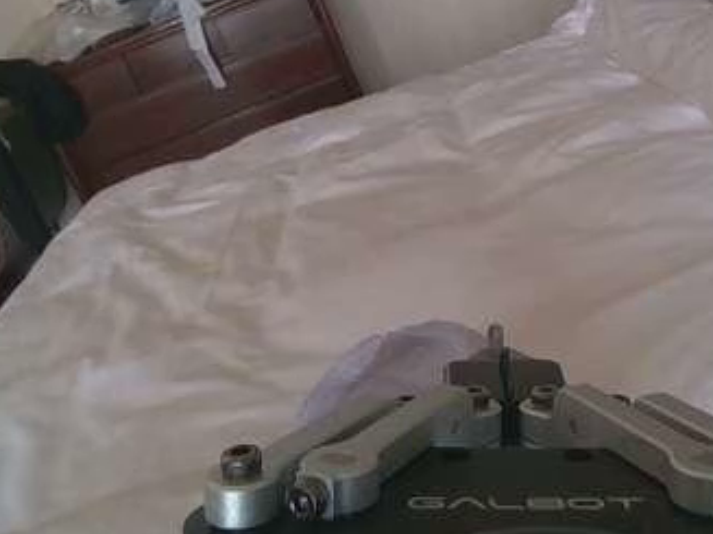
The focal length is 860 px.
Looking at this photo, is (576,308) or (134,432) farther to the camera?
(134,432)

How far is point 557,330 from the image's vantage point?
66.4 cm

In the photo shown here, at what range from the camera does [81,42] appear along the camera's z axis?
10.683 ft

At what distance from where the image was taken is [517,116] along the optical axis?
49.12 inches

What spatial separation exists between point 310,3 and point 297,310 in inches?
97.61

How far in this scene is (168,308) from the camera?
3.487 feet

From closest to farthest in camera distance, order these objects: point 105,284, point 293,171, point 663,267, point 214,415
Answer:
point 663,267, point 214,415, point 105,284, point 293,171

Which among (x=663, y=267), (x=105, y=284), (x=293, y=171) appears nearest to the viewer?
(x=663, y=267)

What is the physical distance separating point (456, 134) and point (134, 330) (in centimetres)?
55.8

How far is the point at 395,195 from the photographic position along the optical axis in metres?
1.131

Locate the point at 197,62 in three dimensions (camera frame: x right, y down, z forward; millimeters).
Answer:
(-594, -776, 3237)

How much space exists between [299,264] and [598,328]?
0.457m

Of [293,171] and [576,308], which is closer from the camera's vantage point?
[576,308]

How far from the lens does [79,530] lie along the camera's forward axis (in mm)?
706

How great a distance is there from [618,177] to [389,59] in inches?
117.77

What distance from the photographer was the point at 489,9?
143.85 inches

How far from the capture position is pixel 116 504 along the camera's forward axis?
2.350 ft

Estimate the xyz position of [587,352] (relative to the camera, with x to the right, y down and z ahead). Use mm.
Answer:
(168, 62, 614)

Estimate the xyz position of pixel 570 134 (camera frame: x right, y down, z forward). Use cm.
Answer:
(26.5, -16.5, 102.8)

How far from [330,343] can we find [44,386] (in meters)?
0.350

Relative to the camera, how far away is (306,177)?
140.7 centimetres

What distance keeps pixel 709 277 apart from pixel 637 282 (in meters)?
0.066

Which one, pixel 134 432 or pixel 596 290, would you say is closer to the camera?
pixel 596 290
